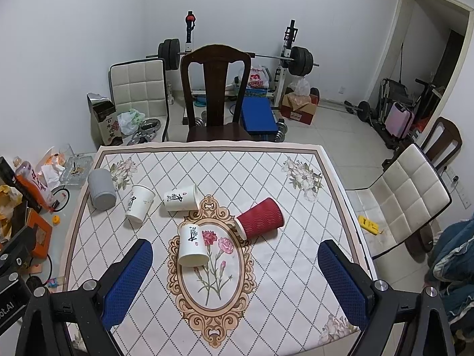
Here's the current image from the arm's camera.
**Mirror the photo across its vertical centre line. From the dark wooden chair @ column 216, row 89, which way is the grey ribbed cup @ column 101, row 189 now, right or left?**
right

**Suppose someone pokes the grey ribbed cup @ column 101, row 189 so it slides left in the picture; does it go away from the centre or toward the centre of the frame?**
away from the centre

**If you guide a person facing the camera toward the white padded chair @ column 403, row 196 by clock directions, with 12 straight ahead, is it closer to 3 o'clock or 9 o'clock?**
9 o'clock

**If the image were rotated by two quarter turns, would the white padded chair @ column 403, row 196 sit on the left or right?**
left

